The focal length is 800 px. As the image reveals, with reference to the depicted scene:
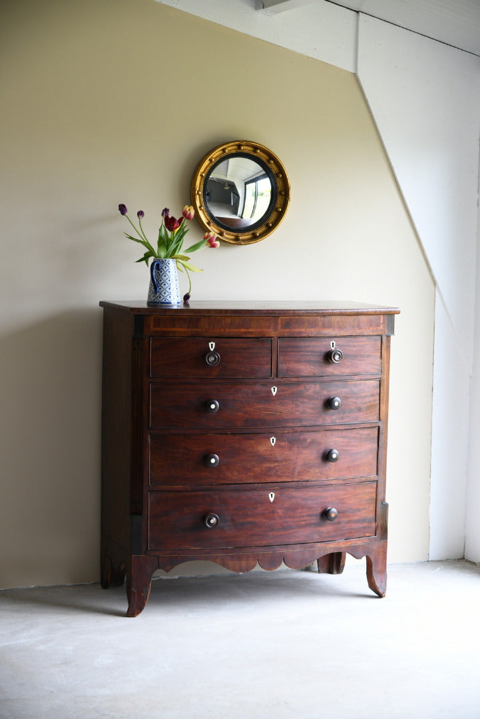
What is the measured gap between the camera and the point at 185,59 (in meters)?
3.28

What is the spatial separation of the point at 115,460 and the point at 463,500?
1731 mm

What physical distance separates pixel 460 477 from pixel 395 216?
1.27 metres

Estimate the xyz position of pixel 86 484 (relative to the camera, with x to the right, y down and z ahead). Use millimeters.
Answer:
(-627, 509, 3271)

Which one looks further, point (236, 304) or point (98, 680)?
point (236, 304)

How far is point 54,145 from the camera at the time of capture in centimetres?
314

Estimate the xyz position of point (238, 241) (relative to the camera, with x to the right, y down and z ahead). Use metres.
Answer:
(-0.01, -0.50, 3.38)

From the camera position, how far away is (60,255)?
3.18 metres

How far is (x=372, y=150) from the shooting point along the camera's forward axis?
3.57 meters

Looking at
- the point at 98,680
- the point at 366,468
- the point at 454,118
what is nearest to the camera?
the point at 98,680

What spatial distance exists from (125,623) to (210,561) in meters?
0.48

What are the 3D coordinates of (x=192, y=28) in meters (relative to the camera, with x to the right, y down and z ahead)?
(-0.19, -1.35, 3.28)

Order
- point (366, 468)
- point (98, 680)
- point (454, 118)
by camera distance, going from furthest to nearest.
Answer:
point (454, 118)
point (366, 468)
point (98, 680)

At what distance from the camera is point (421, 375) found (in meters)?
3.71

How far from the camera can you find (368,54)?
3514 mm

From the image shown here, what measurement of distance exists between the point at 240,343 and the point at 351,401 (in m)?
0.51

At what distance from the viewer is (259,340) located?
290 cm

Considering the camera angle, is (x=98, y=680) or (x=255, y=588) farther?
(x=255, y=588)

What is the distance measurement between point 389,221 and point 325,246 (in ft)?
1.10

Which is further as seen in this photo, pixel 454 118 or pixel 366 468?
pixel 454 118

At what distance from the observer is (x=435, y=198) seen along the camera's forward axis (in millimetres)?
3670

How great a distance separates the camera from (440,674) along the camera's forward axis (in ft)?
8.36

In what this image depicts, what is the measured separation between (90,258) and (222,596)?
1452mm
